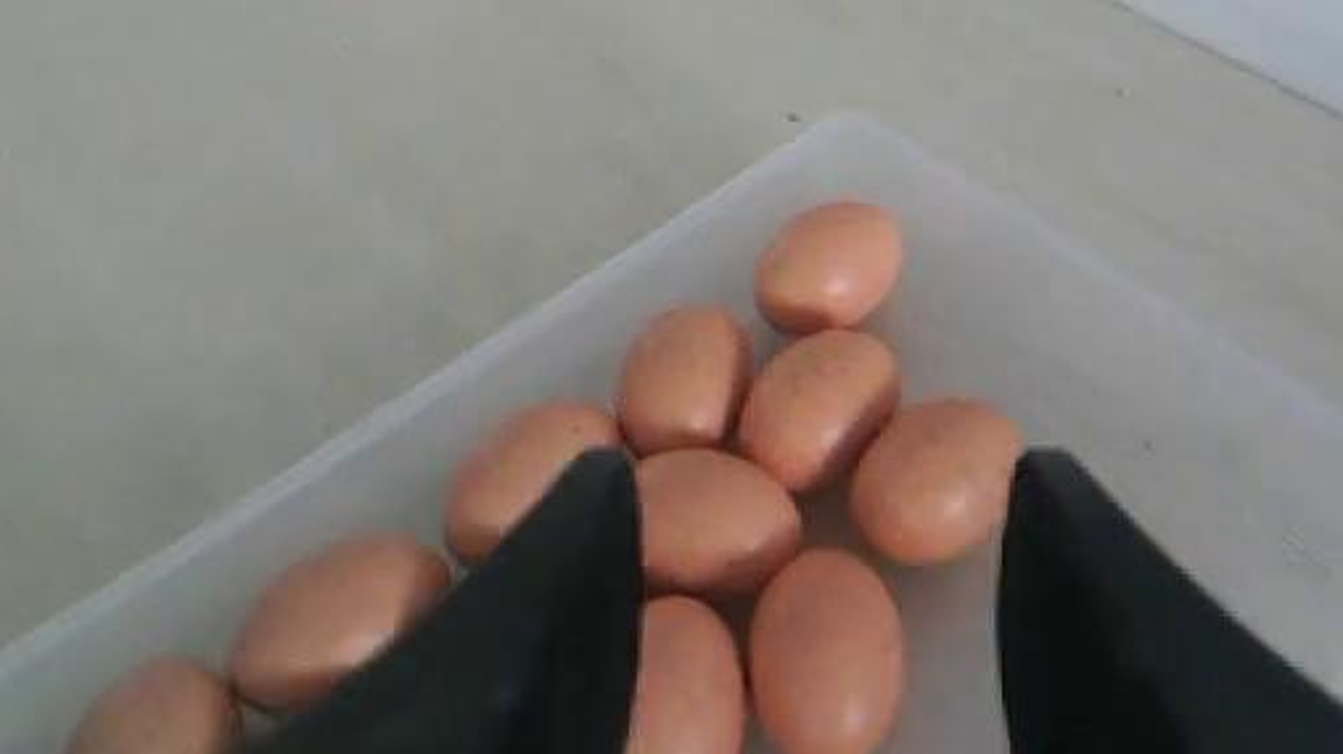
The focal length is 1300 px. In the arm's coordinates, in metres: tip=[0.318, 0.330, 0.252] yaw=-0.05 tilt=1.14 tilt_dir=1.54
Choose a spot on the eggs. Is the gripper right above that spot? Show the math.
Eggs: pixel (818, 398)
Spot straight below the gripper: below the picture
Gap right in the picture ≈ -0.006 m
Gap up in the picture ≈ 0.172 m
Picture right, in the arm's axes = (cos(yaw), sin(yaw)) = (cos(-0.05), sin(-0.05)) = (0.999, -0.050)
Picture up, in the arm's axes = (-sin(yaw), cos(yaw)) = (0.050, 0.999)
Move = gap right · picture right + gap up · picture up = -0.006 · (0.999, -0.050) + 0.172 · (0.050, 0.999) = (0.003, 0.172) m
Goal = tip + move = (0.318, 0.330) + (0.003, 0.172) = (0.321, 0.502) m
Length of the move = √(0.003² + 0.172²) = 0.172 m
Lined up (within 0.02 m)? 0.172 ≥ 0.02, so no
